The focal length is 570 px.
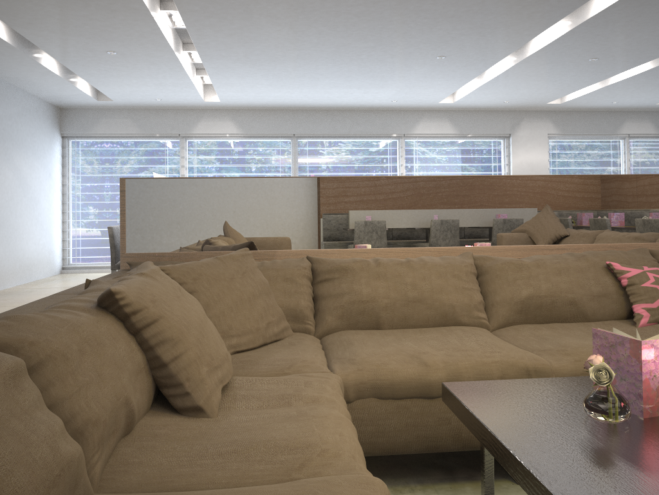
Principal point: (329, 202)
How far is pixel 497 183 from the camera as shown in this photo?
8.51ft

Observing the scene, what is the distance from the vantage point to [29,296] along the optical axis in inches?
242

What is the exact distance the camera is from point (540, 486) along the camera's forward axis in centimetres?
91

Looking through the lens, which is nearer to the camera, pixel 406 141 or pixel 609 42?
pixel 609 42

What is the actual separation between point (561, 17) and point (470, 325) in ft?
12.1

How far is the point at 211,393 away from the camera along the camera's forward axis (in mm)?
1290

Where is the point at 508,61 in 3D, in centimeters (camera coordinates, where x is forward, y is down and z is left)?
(660, -163, -208)

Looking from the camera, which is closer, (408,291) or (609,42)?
(408,291)

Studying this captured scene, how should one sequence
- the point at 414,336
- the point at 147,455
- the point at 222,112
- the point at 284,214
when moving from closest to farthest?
the point at 147,455, the point at 414,336, the point at 284,214, the point at 222,112

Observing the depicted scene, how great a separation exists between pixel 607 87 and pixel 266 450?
314 inches

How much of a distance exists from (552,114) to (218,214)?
8.24m

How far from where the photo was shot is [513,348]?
72.9 inches

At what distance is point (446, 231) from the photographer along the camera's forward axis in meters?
2.56

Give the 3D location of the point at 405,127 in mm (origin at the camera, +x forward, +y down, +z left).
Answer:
(9160, -1211, -1217)

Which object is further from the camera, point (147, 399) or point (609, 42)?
point (609, 42)

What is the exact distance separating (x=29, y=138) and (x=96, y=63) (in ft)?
6.95

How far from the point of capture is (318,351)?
1908mm

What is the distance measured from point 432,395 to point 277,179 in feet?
3.89

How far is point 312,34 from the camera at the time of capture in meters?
5.25

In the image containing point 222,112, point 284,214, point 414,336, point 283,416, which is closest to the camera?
point 283,416

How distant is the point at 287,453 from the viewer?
3.47 feet

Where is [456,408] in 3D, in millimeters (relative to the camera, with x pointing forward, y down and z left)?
(1321, 478, -295)

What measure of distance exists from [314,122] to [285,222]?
666 centimetres
